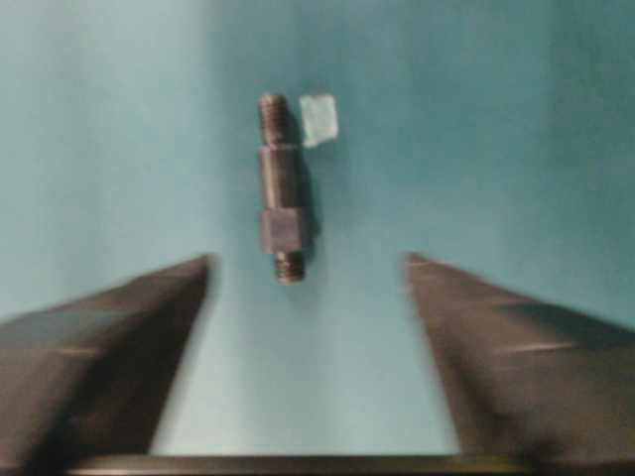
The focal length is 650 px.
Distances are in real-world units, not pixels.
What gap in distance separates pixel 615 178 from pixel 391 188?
0.08 metres

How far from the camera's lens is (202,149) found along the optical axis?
8.68 inches

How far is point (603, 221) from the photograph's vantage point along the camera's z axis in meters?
0.23

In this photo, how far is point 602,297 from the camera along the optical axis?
9.29 inches

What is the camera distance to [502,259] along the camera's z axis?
23.2 cm

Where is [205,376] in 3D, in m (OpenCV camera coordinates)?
(-0.039, 0.047, 0.235)

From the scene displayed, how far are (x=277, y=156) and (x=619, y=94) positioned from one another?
120mm

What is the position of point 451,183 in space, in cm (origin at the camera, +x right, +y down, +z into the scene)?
(4.9, -2.2, 22.6)

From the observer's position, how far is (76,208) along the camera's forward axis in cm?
22.2

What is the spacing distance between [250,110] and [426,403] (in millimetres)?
124

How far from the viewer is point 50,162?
0.718 ft

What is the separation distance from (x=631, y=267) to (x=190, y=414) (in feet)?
0.56

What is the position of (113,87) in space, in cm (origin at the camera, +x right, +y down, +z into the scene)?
(-6.7, -5.3, 21.6)

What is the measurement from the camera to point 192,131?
0.22 meters

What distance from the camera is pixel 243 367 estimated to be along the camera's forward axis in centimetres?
23.5

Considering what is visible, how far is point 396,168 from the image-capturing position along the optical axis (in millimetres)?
224

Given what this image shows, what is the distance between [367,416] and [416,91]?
0.391ft

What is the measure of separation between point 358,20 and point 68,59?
0.10m
